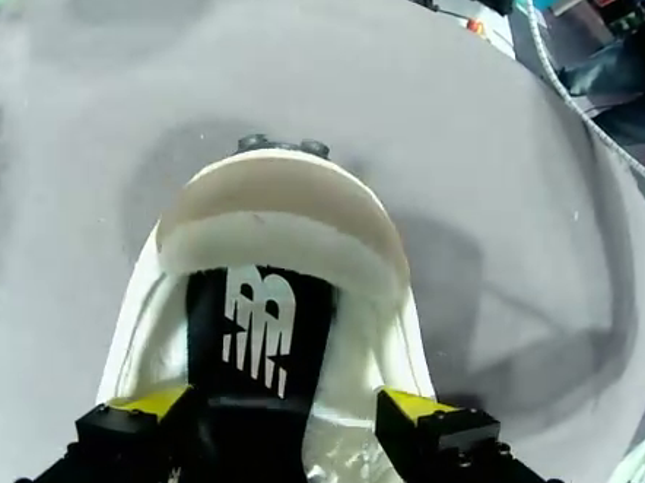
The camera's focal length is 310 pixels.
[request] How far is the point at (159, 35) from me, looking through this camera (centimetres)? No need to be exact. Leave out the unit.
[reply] 15
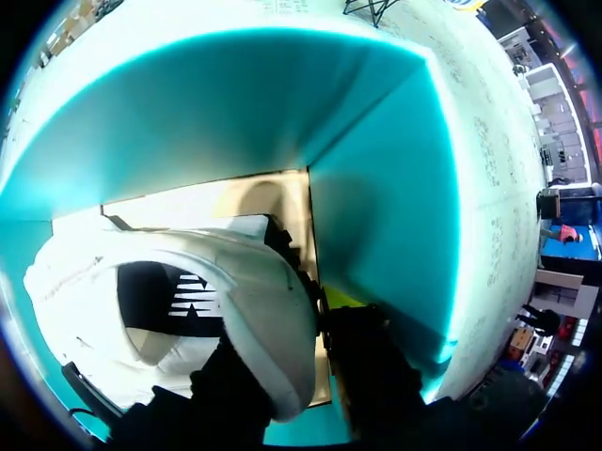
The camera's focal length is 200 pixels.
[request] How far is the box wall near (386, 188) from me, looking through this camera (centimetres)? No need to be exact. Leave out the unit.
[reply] 7
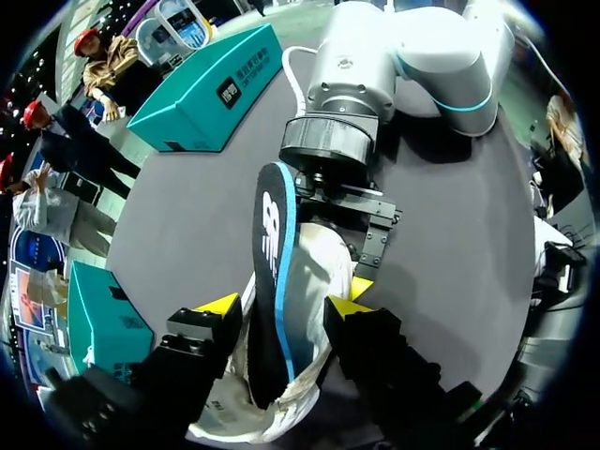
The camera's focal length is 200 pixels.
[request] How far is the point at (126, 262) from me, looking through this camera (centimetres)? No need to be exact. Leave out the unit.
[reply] 37
